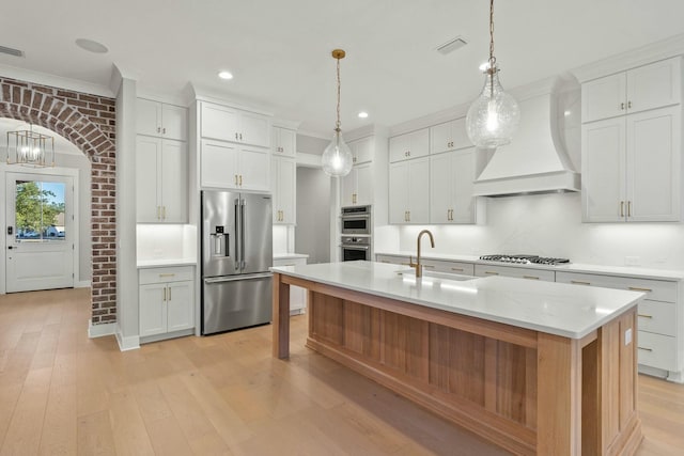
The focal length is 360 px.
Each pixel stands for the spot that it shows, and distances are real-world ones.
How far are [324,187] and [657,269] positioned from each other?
17.5 feet

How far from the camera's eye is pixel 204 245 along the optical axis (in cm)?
417

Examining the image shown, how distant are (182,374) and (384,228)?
3.56 metres

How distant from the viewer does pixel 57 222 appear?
7051 mm

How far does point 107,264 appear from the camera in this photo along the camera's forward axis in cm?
416

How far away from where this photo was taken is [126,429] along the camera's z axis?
7.44ft

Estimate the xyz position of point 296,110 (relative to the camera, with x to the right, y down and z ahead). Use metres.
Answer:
(-0.62, -1.60, 4.89)

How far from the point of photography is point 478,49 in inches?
126

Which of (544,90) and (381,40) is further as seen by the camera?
(544,90)

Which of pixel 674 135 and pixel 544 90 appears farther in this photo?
pixel 544 90

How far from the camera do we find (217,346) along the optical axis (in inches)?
151

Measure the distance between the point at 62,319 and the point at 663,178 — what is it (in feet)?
23.0

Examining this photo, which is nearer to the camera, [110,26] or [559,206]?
[110,26]

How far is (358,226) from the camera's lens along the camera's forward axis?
5801 mm

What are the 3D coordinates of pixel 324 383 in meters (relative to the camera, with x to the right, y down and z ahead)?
(-0.14, 1.27, 2.92)

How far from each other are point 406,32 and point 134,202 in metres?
3.20

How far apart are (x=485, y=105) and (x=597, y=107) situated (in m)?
2.02

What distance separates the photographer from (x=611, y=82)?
341cm

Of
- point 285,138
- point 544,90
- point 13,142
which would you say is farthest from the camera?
point 13,142

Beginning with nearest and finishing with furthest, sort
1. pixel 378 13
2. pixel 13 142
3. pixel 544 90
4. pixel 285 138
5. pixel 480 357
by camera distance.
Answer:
pixel 480 357, pixel 378 13, pixel 544 90, pixel 285 138, pixel 13 142

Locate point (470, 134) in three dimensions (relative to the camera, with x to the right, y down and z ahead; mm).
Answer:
(874, -638, 2434)

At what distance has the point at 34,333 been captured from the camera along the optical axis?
4.23m

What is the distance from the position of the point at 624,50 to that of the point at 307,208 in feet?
17.3
